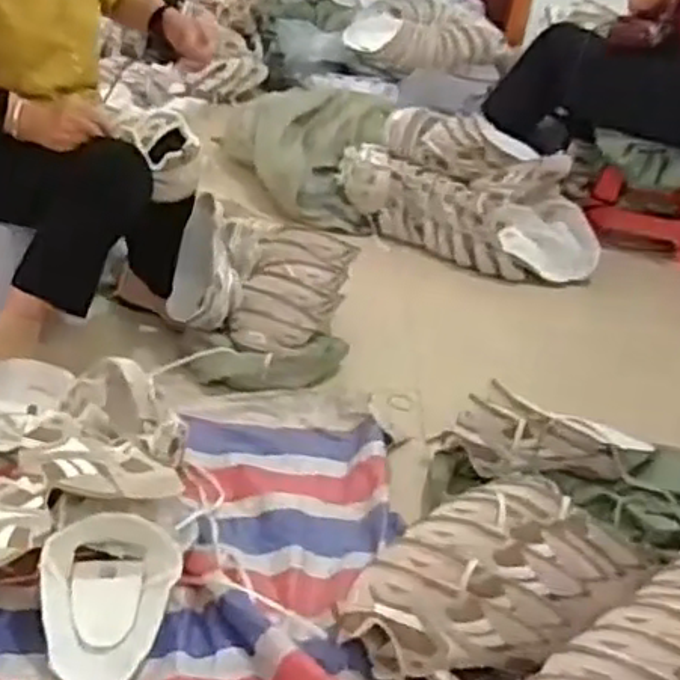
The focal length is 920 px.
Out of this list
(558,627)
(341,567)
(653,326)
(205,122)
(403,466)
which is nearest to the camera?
(558,627)

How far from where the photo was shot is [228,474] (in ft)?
4.362

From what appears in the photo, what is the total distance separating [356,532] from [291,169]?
117.1 cm

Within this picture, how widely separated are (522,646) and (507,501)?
0.166m

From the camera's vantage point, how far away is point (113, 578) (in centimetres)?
109.2

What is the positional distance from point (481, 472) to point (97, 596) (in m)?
0.601

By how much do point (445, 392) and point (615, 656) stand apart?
0.706 m

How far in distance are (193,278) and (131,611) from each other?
66.7 centimetres

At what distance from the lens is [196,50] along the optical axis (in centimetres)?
152.0

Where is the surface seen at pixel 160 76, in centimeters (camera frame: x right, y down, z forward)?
(-52.7, -77.0, 267.3)

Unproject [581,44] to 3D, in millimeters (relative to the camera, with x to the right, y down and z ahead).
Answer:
(545, -675, 2227)

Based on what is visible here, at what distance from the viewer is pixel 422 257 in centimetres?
211.0

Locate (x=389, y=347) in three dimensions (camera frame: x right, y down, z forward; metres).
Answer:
(0.089, 0.015, 1.722)

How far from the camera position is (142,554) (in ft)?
3.679

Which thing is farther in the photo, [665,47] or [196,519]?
[665,47]

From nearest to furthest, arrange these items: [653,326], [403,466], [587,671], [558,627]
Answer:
[587,671] < [558,627] < [403,466] < [653,326]

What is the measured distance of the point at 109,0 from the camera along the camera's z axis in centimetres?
160.4

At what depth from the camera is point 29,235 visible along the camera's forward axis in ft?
4.582

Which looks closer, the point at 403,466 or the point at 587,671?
the point at 587,671

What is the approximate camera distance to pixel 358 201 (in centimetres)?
216.8

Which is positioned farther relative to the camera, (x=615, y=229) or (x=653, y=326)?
(x=615, y=229)

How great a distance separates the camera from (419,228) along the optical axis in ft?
6.933

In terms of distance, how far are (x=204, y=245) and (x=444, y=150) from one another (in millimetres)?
814
